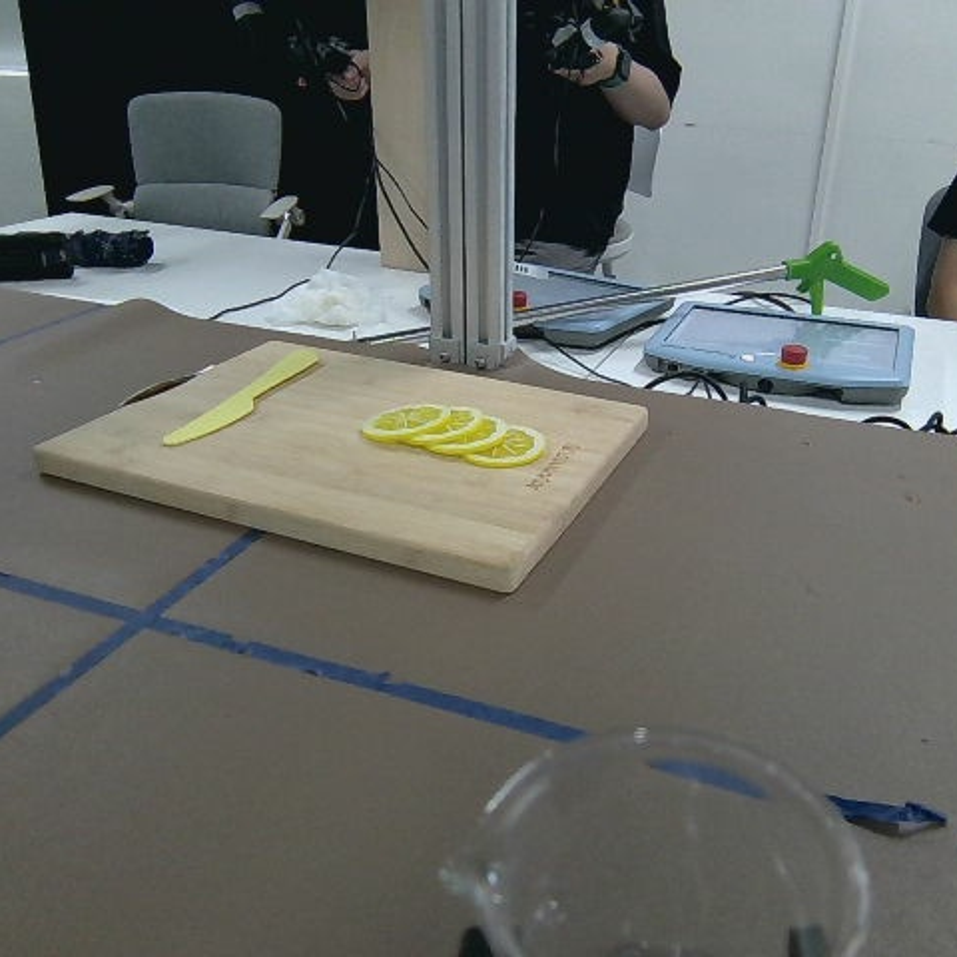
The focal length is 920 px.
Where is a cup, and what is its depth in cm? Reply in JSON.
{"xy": [646, 842], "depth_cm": 33.7}
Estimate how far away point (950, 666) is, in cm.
44.0
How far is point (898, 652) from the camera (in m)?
0.448
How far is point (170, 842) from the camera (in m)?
0.332
